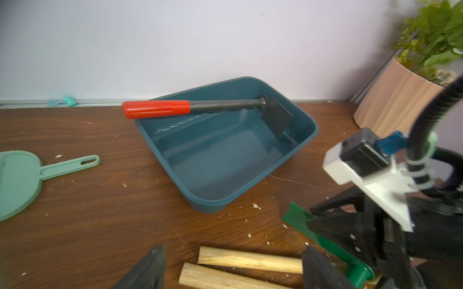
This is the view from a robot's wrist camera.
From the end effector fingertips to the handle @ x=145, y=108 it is 25.7 centimeters.
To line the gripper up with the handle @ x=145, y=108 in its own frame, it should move 14.2 centimeters to the left and 3.3 centimeters up.
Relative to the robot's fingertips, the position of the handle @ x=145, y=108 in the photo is higher.
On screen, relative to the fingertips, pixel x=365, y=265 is lower.
